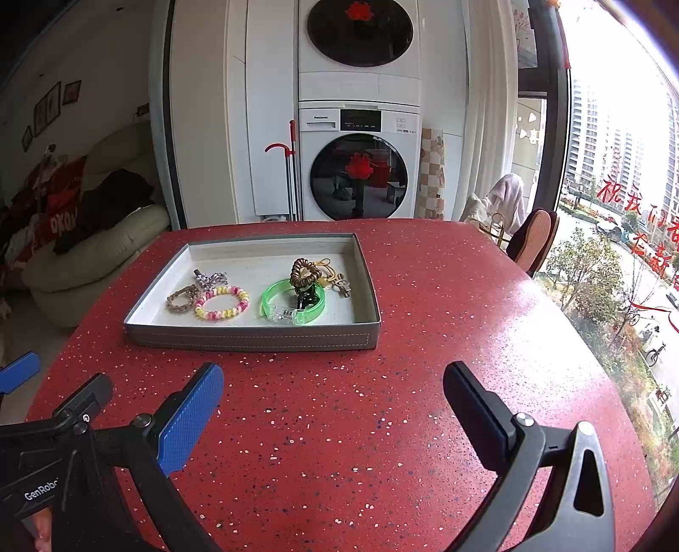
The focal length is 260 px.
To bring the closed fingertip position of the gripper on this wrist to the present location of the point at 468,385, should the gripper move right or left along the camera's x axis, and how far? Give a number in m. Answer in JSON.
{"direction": "right", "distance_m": 0.050}

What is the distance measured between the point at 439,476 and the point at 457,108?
5.402ft

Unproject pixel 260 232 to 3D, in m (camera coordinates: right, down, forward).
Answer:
(-0.146, -0.116, 0.511)

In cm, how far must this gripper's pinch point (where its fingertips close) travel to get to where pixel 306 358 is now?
12.8

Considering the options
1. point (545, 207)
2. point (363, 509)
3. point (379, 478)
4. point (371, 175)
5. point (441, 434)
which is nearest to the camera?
point (363, 509)

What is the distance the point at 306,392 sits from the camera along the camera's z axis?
0.716 ft

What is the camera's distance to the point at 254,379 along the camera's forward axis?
0.227m

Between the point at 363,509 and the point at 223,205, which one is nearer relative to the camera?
the point at 363,509

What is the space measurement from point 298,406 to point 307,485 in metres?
0.072

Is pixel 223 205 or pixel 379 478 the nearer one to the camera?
pixel 379 478

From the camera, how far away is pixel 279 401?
0.209 meters

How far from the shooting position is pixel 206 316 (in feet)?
0.940

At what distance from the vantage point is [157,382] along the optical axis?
0.213 m

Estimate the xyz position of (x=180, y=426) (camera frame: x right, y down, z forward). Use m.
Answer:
(-0.051, 0.046, 0.068)

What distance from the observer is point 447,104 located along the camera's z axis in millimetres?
1092

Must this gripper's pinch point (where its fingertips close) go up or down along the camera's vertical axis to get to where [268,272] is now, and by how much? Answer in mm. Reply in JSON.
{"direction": "up", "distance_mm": 62}

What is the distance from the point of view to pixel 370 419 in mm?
194

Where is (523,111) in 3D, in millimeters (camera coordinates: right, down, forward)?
(979, -918, 827)

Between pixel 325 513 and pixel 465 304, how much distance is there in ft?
0.951

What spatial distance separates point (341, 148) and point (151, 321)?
3.765 feet

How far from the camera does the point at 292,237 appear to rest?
1.332ft

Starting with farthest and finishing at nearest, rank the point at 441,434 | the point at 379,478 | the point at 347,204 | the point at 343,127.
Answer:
the point at 347,204, the point at 343,127, the point at 441,434, the point at 379,478

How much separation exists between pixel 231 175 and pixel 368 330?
965 millimetres

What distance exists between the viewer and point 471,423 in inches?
3.02

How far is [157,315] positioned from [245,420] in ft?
0.689

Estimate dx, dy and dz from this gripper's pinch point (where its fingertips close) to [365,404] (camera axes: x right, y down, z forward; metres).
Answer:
(0.027, 0.061, 0.078)

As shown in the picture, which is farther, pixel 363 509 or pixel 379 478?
pixel 379 478
